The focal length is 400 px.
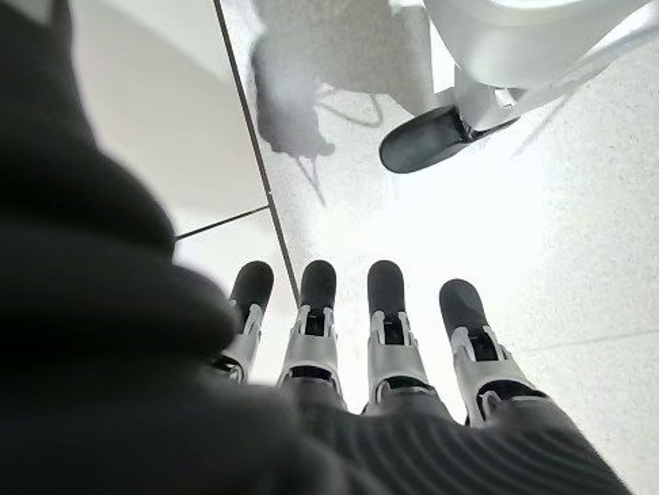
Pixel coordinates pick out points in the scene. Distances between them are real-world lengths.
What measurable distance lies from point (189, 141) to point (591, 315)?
0.579m

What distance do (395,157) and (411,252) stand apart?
0.465 feet

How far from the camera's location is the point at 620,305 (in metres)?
0.576

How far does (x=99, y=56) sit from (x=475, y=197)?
18.60 inches

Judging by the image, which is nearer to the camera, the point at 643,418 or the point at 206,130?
the point at 206,130

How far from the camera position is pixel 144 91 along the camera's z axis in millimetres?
348

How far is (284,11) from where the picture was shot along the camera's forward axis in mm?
557

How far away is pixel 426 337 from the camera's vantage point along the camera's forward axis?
2.032 ft

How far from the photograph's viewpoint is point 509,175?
568 mm

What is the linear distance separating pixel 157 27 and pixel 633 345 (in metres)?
0.715

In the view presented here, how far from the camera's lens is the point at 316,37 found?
0.560m

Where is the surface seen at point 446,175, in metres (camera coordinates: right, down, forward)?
(0.164, -0.100, 0.578)

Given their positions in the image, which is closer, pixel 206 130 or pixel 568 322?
pixel 206 130

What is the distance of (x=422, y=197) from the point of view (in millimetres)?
586

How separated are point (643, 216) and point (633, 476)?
39.9 cm

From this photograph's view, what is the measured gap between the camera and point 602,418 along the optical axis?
60.4 centimetres

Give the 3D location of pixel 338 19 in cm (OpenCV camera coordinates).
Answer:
(1.1, -30.2, 55.3)

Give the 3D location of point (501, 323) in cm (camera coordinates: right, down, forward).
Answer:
(25.3, 11.3, 60.2)

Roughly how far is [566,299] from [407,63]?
396mm

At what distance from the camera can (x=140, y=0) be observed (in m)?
0.363
